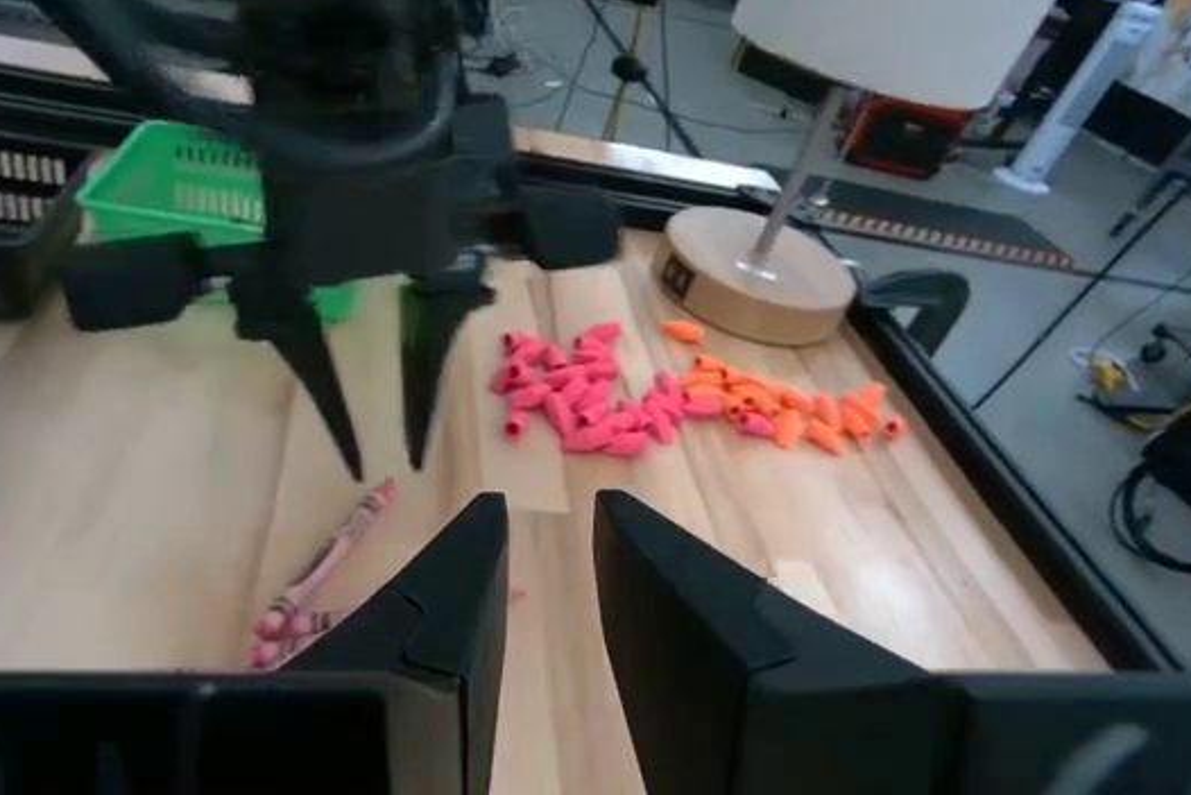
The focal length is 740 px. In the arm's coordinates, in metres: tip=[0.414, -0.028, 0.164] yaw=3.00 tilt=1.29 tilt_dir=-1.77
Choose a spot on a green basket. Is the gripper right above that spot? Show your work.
Green basket: at (180, 182)
Where the gripper would land: below the picture
Offset right in the picture ≈ -0.187 m
Offset up in the picture ≈ 0.378 m
Picture right, in the arm's axes = (cos(yaw), sin(yaw)) = (cos(3.00), sin(3.00)) = (-0.990, 0.141)
Picture up, in the arm's axes = (-sin(yaw), cos(yaw)) = (-0.141, -0.990)
Move = offset right · picture right + offset up · picture up = -0.187 · (-0.990, 0.141) + 0.378 · (-0.141, -0.990) = (0.132, -0.401) m
Goal = tip + move = (0.414, -0.028) + (0.132, -0.401) = (0.546, -0.429) m
Length of the move = √(0.132² + (-0.401)²) = 0.422 m
Lined up (within 0.02 m)? 0.422 ≥ 0.02, so no
